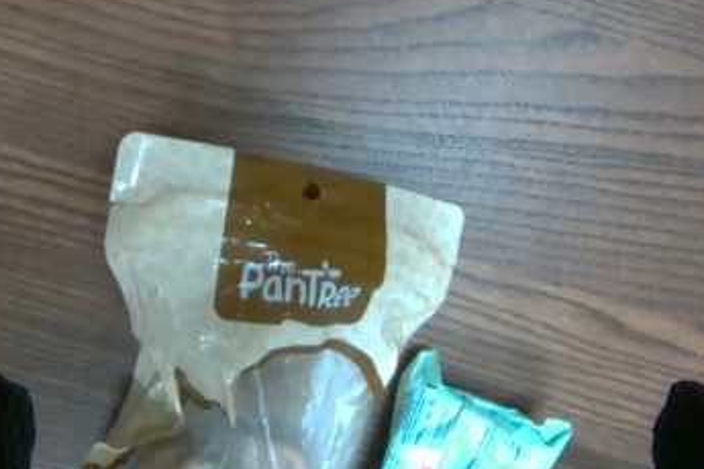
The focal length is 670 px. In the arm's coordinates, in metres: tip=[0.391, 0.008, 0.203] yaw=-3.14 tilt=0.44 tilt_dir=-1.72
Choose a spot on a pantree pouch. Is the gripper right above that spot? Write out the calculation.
Pantree pouch: pixel (282, 259)
Where the gripper would land: (302, 257)
Gap right in the picture: about -0.008 m
Gap up in the picture: about -0.001 m
Picture right, in the arm's axes = (cos(yaw), sin(yaw)) = (cos(-3.14), sin(-3.14)) = (-1.000, -0.002)
Picture up, in the arm's axes = (-sin(yaw), cos(yaw)) = (0.002, -1.000)
Move = gap right * picture right + gap up * picture up = -0.008 * (-1.000, -0.002) + (-0.001) * (0.002, -1.000) = (0.008, 0.001) m
Target = tip + move = (0.391, 0.008) + (0.008, 0.001) = (0.399, 0.009) m
Distance to move = sqrt(0.008^2 + 0.001^2) = 0.008 m
Lined up (within 0.02 m)? 0.008 < 0.02, so yes
